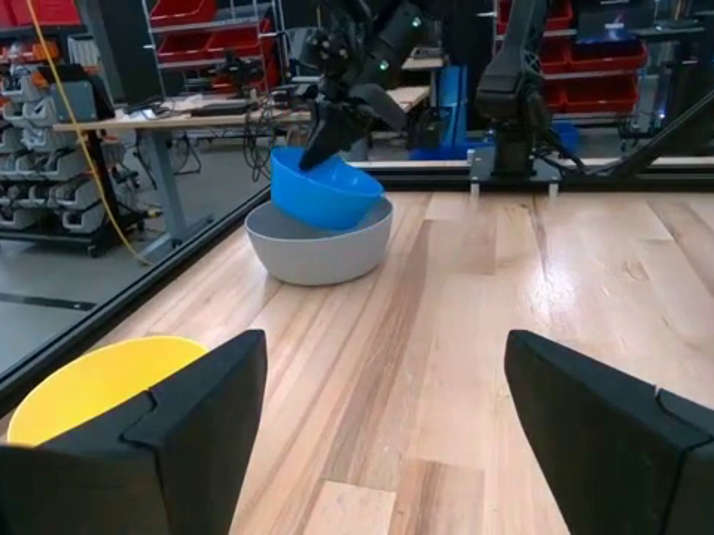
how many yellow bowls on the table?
Just one.
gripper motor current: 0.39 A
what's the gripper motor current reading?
0.39 A
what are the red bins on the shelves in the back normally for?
They're normally used for storing and sorting parts or small items.
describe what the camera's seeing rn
A black robot arm is holding a blue bowl at a grey one on a wooden table, with a yellow bowl near the camera's gripper and workshop shelving behind.
Give me the direct distance from the grey bowl at x=319, y=248 to the light blue bowl at x=323, y=189. (Unit: meters) Just the number.
0.06
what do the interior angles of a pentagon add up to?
540 degrees
